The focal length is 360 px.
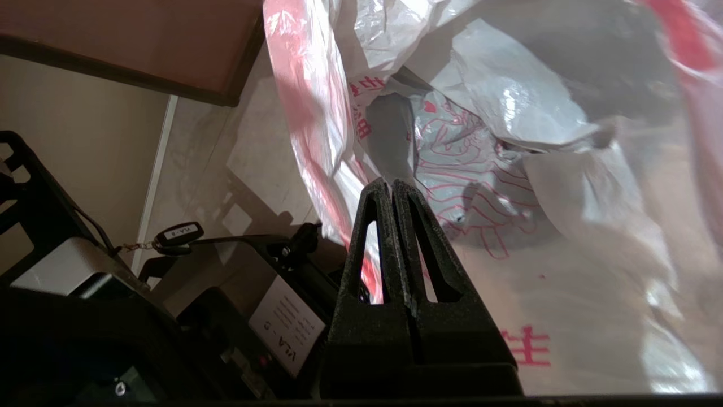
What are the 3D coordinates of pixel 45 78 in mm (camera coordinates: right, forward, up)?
(-618, 701, 251)

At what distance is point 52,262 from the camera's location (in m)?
0.373

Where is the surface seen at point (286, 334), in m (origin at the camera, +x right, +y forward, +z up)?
(-0.096, 0.466, -0.164)

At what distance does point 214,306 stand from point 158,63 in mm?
442

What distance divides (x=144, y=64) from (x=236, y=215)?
36.3cm

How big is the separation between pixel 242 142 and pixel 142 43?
0.907 feet

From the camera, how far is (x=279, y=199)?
786 millimetres

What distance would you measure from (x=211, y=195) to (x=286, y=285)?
0.524 meters

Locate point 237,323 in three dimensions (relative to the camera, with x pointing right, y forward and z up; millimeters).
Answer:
(-175, 511, -164)

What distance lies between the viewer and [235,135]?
83.6 centimetres

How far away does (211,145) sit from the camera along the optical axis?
2.884 feet

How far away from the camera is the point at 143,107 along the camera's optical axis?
0.874 m

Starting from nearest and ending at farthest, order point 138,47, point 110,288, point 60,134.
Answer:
point 110,288 → point 138,47 → point 60,134

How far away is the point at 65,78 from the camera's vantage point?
72.5cm

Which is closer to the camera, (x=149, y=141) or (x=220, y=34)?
(x=220, y=34)

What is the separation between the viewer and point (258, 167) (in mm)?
809

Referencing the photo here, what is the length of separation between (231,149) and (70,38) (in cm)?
35.9

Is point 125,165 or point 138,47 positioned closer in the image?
point 138,47

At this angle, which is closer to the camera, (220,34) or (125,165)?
(220,34)

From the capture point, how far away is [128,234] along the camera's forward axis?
104.0 cm

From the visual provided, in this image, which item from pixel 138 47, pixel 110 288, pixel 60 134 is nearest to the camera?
pixel 110 288

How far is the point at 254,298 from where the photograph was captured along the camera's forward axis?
49.2 cm

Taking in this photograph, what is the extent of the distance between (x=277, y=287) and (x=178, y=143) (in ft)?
2.151
